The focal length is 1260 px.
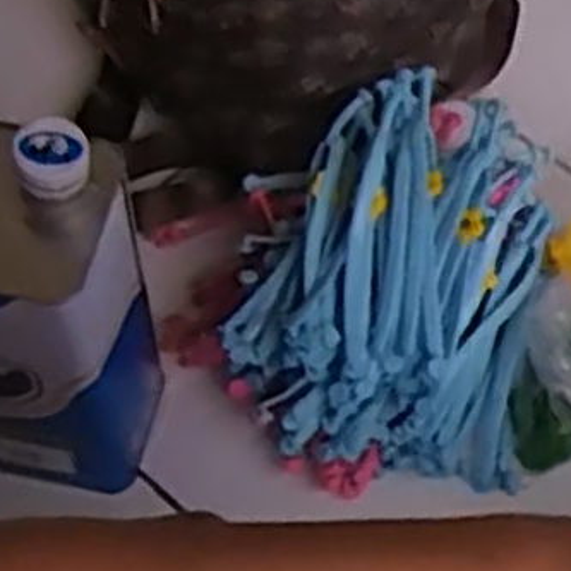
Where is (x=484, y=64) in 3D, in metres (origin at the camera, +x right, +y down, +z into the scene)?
(0.152, -0.168, 0.978)

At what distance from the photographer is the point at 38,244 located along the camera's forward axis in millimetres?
661

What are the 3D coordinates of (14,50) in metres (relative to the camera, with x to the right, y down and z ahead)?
(-0.243, -0.209, 1.150)

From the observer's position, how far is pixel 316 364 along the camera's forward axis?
76.2 centimetres

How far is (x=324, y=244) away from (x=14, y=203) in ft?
0.694

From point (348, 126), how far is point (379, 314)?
5.18 inches

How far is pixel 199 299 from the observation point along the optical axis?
0.879 metres

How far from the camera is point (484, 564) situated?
0.927 ft

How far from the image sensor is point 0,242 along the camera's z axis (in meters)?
0.662

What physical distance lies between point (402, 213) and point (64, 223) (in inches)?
9.30

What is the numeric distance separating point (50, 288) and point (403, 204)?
0.814 ft

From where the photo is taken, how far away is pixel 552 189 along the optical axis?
0.942 m

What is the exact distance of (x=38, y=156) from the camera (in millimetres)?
629

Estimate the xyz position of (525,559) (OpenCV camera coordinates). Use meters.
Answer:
(0.054, 0.062, 0.280)

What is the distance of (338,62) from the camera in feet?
2.817

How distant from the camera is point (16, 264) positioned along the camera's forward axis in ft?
2.170

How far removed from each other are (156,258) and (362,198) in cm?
17.6
